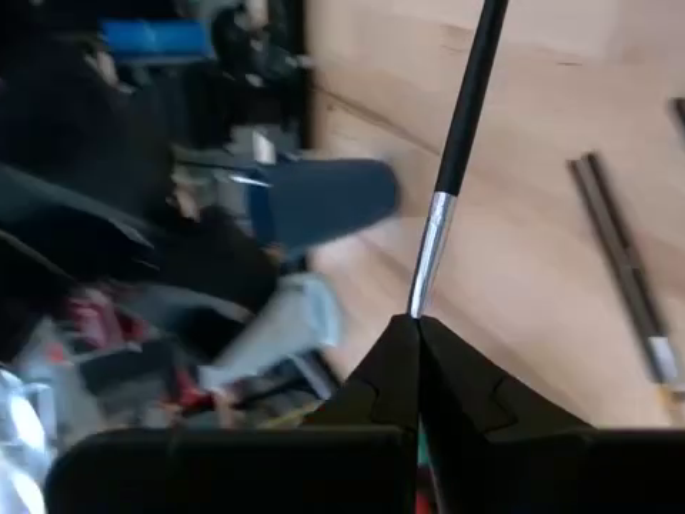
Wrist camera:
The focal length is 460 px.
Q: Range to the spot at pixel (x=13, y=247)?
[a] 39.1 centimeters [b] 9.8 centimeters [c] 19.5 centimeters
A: [c]
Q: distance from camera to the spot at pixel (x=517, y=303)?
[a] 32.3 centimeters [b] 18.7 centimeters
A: [a]
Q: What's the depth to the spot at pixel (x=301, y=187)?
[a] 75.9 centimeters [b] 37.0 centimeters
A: [b]
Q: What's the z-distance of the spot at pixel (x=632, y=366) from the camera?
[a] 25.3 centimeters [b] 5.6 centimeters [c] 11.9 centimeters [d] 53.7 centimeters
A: [a]
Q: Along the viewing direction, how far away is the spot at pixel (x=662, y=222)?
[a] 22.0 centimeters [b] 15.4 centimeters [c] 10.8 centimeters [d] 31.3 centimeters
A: [a]
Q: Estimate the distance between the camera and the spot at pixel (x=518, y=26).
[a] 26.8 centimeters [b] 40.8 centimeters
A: [a]
